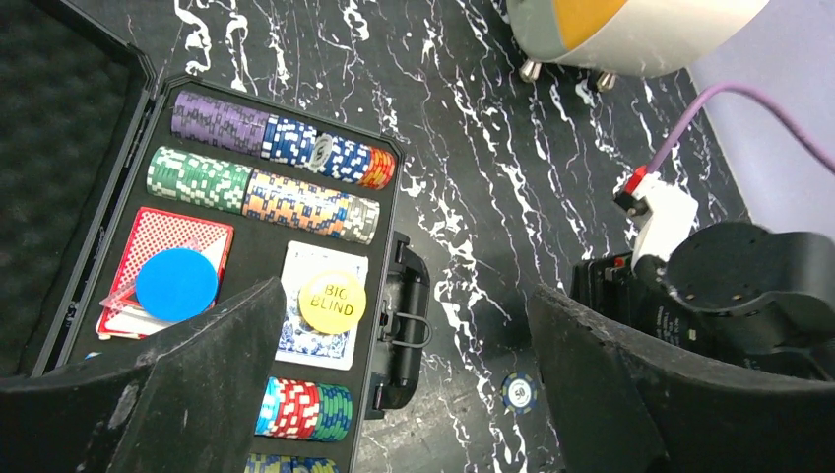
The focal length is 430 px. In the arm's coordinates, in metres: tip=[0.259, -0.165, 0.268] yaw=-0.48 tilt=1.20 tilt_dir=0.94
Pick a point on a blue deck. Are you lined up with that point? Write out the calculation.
Blue deck: at (318, 345)
Where the gripper would land if lowered vertically: (319, 332)
Error right in the image ≈ 0.003 m
Error up in the image ≈ -0.008 m
Image right, in the arm's axes = (cos(yaw), sin(yaw)) = (cos(-0.48), sin(-0.48)) = (0.887, -0.462)
Image up, in the arm's axes = (-sin(yaw), cos(yaw)) = (0.462, 0.887)
Move = error right × image right + error up × image up = 0.003 × (0.887, -0.462) + (-0.008) × (0.462, 0.887) = (-0.001, -0.008) m
Target = tip + move = (0.259, -0.165) + (-0.001, -0.008) = (0.258, -0.173) m
Length of the move = √((-0.001)² + (-0.008)²) = 0.008 m
Lined up (within 0.02 m)? 0.008 < 0.02, so yes
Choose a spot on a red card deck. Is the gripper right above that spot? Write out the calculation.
Red card deck: at (207, 230)
Where the gripper would land if lowered vertically: (319, 332)
Error right in the image ≈ -0.084 m
Error up in the image ≈ 0.072 m
Image right, in the arm's axes = (cos(yaw), sin(yaw)) = (cos(-0.48), sin(-0.48)) = (0.887, -0.462)
Image up, in the arm's axes = (-sin(yaw), cos(yaw)) = (0.462, 0.887)
Move = error right × image right + error up × image up = -0.084 × (0.887, -0.462) + 0.072 × (0.462, 0.887) = (-0.041, 0.103) m
Target = tip + move = (0.259, -0.165) + (-0.041, 0.103) = (0.218, -0.062) m
Length of the move = √((-0.041)² + 0.103²) = 0.111 m
Lined up (within 0.02 m)? 0.111 ≥ 0.02, so no
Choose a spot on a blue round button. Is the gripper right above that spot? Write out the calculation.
Blue round button: at (175, 284)
Where the gripper would land if lowered vertically: (319, 332)
Error right in the image ≈ -0.097 m
Error up in the image ≈ 0.028 m
Image right, in the arm's axes = (cos(yaw), sin(yaw)) = (cos(-0.48), sin(-0.48)) = (0.887, -0.462)
Image up, in the arm's axes = (-sin(yaw), cos(yaw)) = (0.462, 0.887)
Move = error right × image right + error up × image up = -0.097 × (0.887, -0.462) + 0.028 × (0.462, 0.887) = (-0.073, 0.070) m
Target = tip + move = (0.259, -0.165) + (-0.073, 0.070) = (0.186, -0.095) m
Length of the move = √((-0.073)² + 0.070²) = 0.101 m
Lined up (within 0.02 m)? 0.101 ≥ 0.02, so no
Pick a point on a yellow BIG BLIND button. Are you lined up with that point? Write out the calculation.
Yellow BIG BLIND button: at (331, 299)
Where the gripper would land if lowered vertically: (319, 332)
Error right in the image ≈ 0.008 m
Error up in the image ≈ 0.024 m
Image right, in the arm's axes = (cos(yaw), sin(yaw)) = (cos(-0.48), sin(-0.48)) = (0.887, -0.462)
Image up, in the arm's axes = (-sin(yaw), cos(yaw)) = (0.462, 0.887)
Move = error right × image right + error up × image up = 0.008 × (0.887, -0.462) + 0.024 × (0.462, 0.887) = (0.018, 0.018) m
Target = tip + move = (0.259, -0.165) + (0.018, 0.018) = (0.277, -0.147) m
Length of the move = √(0.018² + 0.018²) = 0.025 m
Lined up (within 0.02 m)? 0.025 ≥ 0.02, so no
